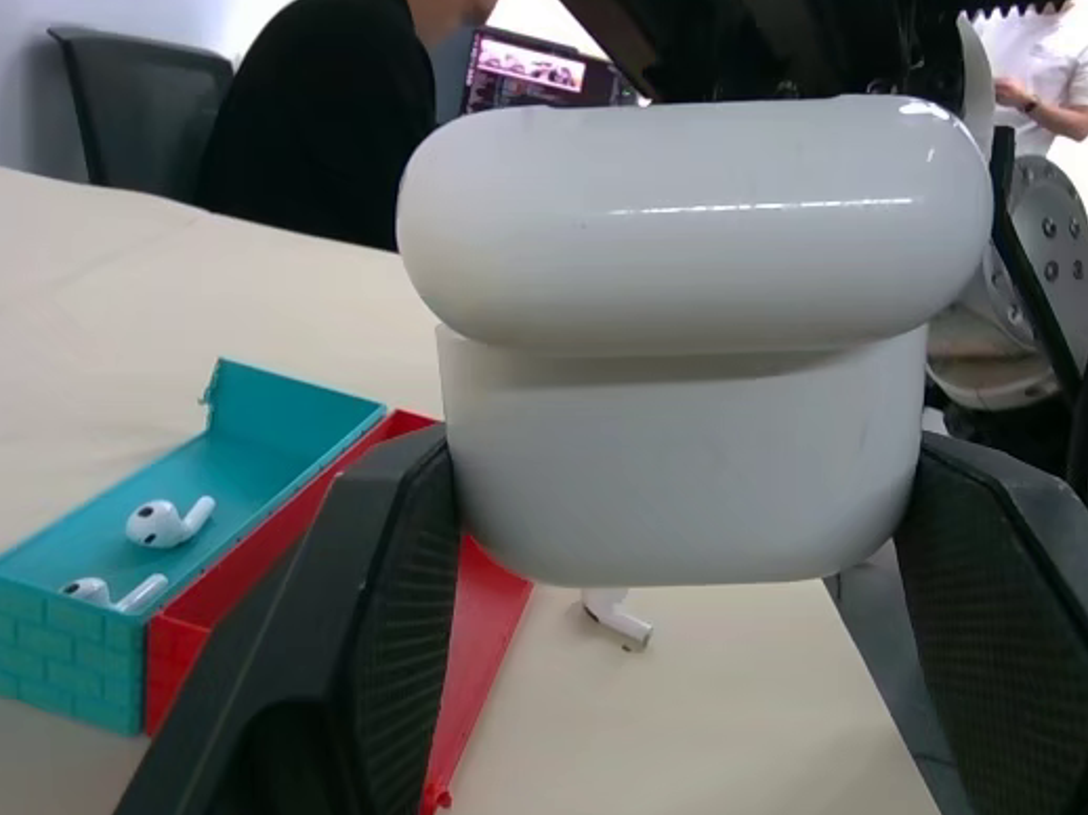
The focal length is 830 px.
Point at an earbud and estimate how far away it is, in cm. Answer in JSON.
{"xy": [152, 528], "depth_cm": 26.6}
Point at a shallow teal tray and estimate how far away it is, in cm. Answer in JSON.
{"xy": [26, 643], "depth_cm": 19.7}
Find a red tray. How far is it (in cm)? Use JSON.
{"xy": [208, 595], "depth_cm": 21.6}
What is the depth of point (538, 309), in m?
0.073
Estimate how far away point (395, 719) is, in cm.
7.0
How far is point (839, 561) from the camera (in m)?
0.087
